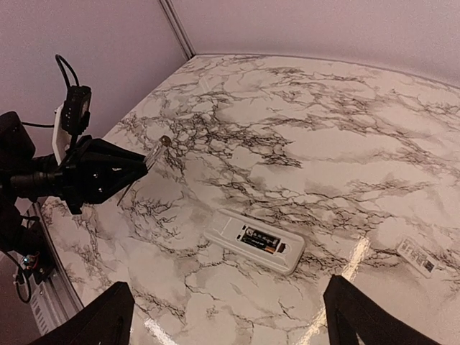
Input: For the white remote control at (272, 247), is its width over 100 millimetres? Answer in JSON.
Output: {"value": false}
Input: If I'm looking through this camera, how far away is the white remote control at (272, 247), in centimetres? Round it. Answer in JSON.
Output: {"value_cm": 28}
